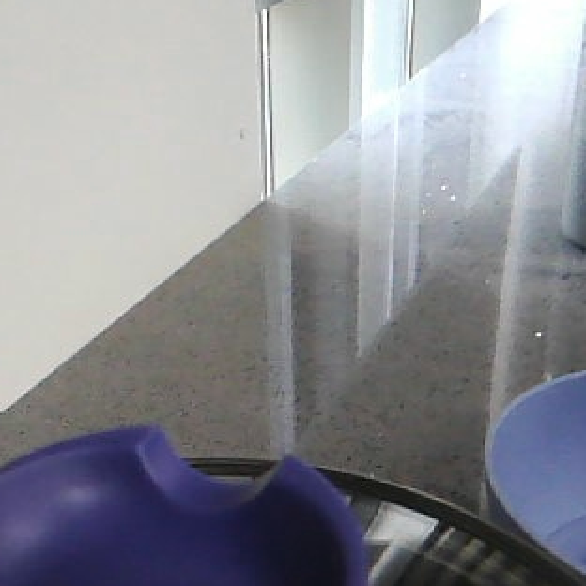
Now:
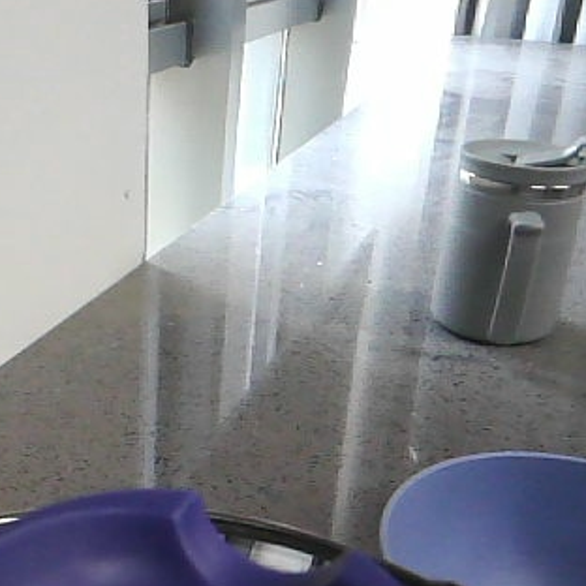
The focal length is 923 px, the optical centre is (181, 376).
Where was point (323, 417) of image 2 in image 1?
[443, 344]
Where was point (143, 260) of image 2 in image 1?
[263, 198]
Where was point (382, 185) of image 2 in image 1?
[513, 98]
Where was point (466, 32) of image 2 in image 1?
out of view
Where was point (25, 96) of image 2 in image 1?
[133, 49]
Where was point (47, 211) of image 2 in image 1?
[162, 159]
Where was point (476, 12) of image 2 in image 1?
out of view
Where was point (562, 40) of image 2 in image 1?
out of view
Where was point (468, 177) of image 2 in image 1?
out of view
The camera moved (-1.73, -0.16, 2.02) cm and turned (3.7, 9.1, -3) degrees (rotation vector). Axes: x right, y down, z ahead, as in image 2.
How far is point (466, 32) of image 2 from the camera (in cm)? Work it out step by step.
Same point in image 1: out of view, so can't triangulate
Estimated depth ~ 217.4 cm
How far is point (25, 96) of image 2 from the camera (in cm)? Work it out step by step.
Same point in image 1: (133, 49)
Lens distortion: small
Corrected for the turn = (133, 49) rotated by (-3.7, -9.1, 3) degrees = (2, 103)
Disparity in x = 2 - 25 = -23 px
Pixels from centre = 2 - 181 = -179 px
Depth = (focal length * move right - pixels from centre * move ahead) / disparity = (923 * (-1.73) - (-179) * 2.02) / (-23) = (-1596.79 - (-361.58)) / (-23) = -1235.21 / (-23) = 53.7 cm
